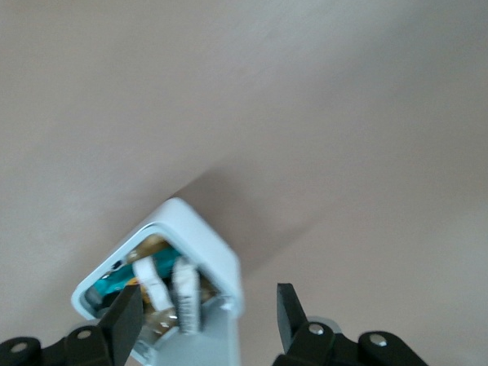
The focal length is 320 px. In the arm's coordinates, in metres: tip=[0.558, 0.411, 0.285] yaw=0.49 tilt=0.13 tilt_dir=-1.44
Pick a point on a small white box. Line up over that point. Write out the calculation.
Small white box: at (210, 352)
Where the gripper would land: (229, 174)
Gap right in the picture ≈ -0.016 m
Gap up in the picture ≈ -0.151 m
Picture right, in the arm's axes = (cos(yaw), sin(yaw)) = (cos(0.49), sin(0.49)) = (0.882, 0.471)
Picture up, in the arm's axes = (-sin(yaw), cos(yaw)) = (-0.471, 0.882)
Move = gap right · picture right + gap up · picture up = -0.016 · (0.882, 0.471) + (-0.151) · (-0.471, 0.882) = (0.057, -0.141) m
New position = tip + move = (0.558, 0.411) + (0.057, -0.141) = (0.615, 0.270) m
Distance to move = √(0.057² + (-0.141)²) = 0.152 m
Lined up before the move (within 0.02 m)? 0.152 ≥ 0.02, so no
